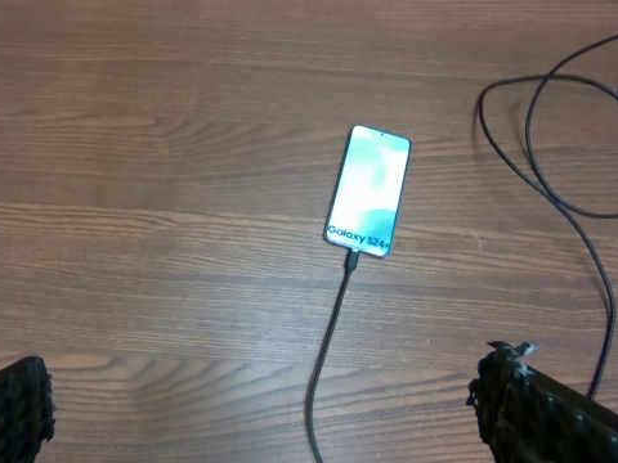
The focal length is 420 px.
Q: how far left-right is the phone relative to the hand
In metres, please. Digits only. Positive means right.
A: +0.124
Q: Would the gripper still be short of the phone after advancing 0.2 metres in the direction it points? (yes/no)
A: Yes
